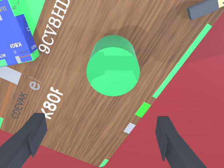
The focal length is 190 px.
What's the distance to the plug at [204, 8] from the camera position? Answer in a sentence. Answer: The camera is separated from the plug at [204, 8] by 216 mm.
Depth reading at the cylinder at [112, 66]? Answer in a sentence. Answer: Measured from the camera, the cylinder at [112, 66] is 200 mm away.
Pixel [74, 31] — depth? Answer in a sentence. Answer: The depth of pixel [74, 31] is 238 mm.
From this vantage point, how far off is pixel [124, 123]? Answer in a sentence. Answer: The depth of pixel [124, 123] is 304 mm.
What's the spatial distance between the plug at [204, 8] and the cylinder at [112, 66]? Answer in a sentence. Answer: The segment joining the plug at [204, 8] and the cylinder at [112, 66] has a length of 125 mm.
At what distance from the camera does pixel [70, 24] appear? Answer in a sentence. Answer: Looking through the camera, pixel [70, 24] is about 234 mm away.
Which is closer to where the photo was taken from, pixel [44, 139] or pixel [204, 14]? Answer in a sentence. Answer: In the depth comparison of pixel [44, 139] and pixel [204, 14], the closer one is pixel [204, 14].
